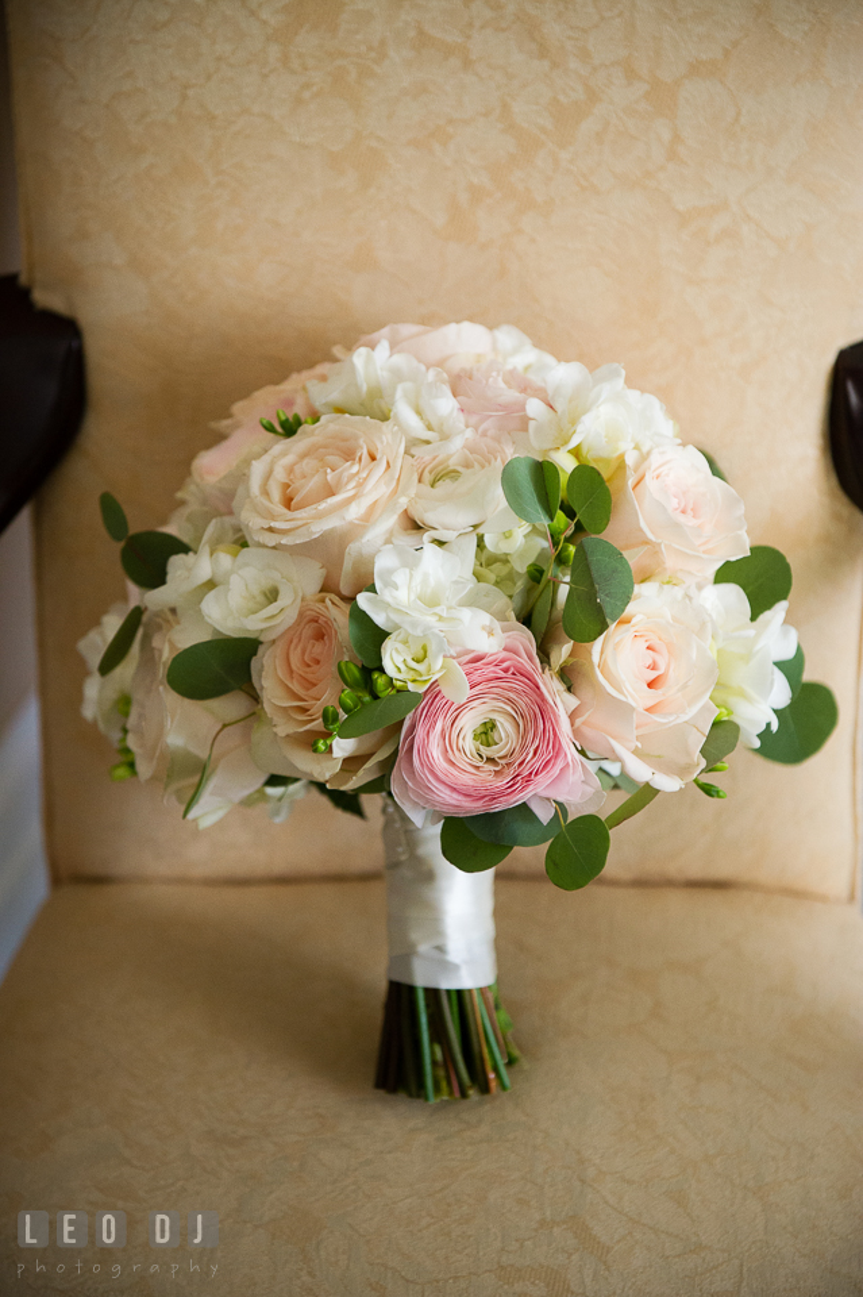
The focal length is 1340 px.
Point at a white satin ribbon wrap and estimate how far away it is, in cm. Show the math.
Position in the image: (435, 911)
Edges: (388, 799), (463, 989)
Size in the image = √((463 − 388)² + (989 − 799)²) = 204 px
Physical size ≈ 8.0 cm
Depth = focal length × physical size ÷ size in the image = 1340 × 8.0 ÷ 204 = 52.5 cm
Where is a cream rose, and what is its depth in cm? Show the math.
Position in the image: (647, 688)
Edges: (639, 782), (661, 585)
Size in the image = √((661 − 639)² + (782 − 585)²) = 198 px
Physical size ≈ 6.5 cm
Depth = focal length × physical size ÷ size in the image = 1340 × 6.5 ÷ 198 = 44.0 cm
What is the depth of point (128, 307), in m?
0.601
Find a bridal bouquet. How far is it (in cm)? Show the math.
Position in the image: (447, 642)
Edges: (85, 637), (798, 647)
Size in the image = √((798 − 85)² + (647 − 637)²) = 713 px
Physical size ≈ 24.1 cm
Depth = focal length × physical size ÷ size in the image = 1340 × 24.1 ÷ 713 = 45.3 cm
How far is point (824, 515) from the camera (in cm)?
60.9
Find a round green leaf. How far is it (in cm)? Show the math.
Position in the image: (596, 589)
Edges: (584, 643), (607, 541)
Size in the image = √((607 − 584)² + (643 − 541)²) = 105 px
Physical size ≈ 3.4 cm
Depth = focal length × physical size ÷ size in the image = 1340 × 3.4 ÷ 105 = 43.4 cm
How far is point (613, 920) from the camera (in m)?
0.627
